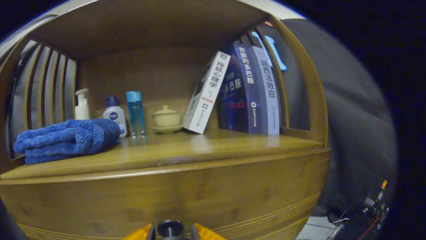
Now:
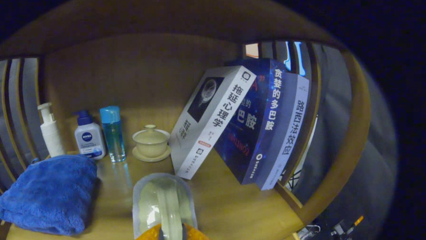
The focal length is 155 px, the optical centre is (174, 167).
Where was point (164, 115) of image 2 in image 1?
[176, 105]
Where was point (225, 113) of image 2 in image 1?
[216, 78]
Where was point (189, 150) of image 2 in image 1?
[196, 108]
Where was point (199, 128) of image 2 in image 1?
[201, 92]
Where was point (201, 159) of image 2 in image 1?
[208, 112]
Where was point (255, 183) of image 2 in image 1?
[261, 131]
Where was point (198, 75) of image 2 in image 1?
[198, 74]
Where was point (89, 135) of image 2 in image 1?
[115, 115]
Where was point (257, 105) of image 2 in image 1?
[237, 71]
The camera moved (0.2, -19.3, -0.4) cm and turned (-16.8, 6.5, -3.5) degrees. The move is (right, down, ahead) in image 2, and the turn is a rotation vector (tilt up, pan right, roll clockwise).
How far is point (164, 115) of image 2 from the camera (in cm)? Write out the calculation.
Match in image 1: (176, 105)
Lens distortion: too large to triangulate
Depth ≈ 37.2 cm
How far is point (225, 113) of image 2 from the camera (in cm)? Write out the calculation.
Match in image 1: (216, 78)
Lens distortion: too large to triangulate
Depth ≈ 21.3 cm
